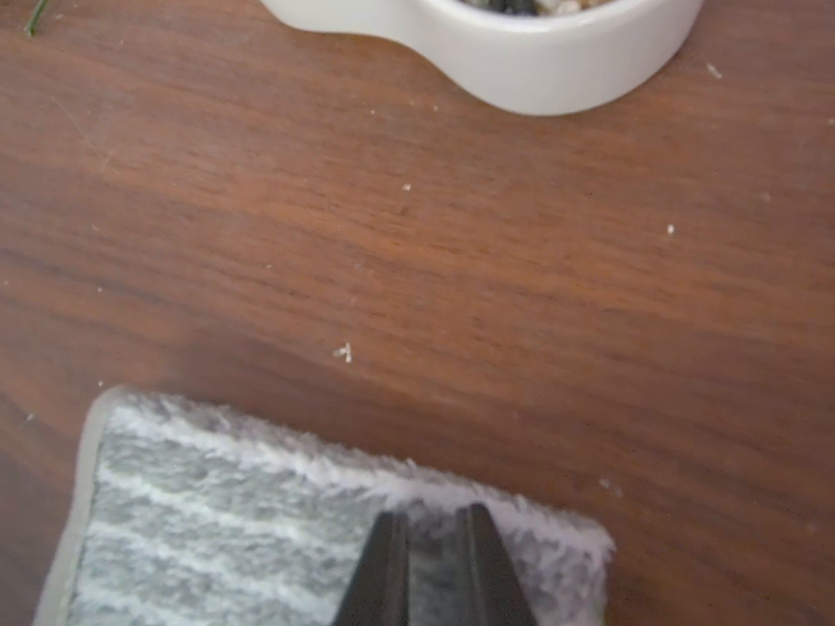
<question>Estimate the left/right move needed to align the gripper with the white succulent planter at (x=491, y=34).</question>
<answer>right: 1.8 cm</answer>
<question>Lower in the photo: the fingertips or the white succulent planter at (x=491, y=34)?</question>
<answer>the fingertips</answer>
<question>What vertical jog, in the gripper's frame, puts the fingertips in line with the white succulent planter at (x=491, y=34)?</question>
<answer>up: 8.0 cm</answer>
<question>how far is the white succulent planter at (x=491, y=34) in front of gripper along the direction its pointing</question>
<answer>about 5.6 cm</answer>
